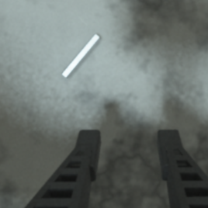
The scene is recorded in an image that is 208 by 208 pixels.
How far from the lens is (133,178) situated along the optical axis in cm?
19.0

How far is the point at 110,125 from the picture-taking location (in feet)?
0.608

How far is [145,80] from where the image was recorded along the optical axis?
18.2 centimetres

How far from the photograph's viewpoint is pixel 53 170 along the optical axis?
0.189 metres

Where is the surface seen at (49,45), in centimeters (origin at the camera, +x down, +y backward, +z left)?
(-4.3, -17.9, 3.8)

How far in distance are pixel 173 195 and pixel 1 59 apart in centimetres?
14.8

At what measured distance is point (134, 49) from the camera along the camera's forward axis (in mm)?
180

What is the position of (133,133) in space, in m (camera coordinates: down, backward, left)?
(0.022, -0.186, -0.023)

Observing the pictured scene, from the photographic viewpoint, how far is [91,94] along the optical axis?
0.183m

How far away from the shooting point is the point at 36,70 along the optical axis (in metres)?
0.181

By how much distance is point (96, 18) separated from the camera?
0.177 meters

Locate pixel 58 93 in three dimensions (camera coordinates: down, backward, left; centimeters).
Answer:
(-0.8, -18.3, 3.2)

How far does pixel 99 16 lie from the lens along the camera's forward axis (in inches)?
6.98
